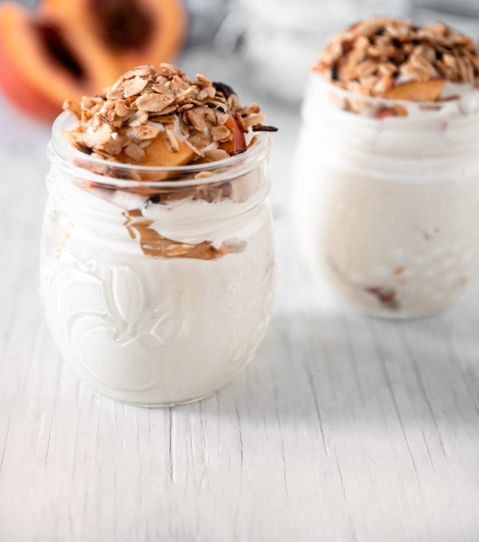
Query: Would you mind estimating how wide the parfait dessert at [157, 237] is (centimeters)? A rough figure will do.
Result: 7 cm.
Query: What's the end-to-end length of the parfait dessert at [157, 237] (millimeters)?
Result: 112 mm.
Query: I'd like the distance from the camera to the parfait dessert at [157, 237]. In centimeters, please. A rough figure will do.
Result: 34 cm.
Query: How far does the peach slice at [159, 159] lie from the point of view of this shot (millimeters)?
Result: 340 mm.
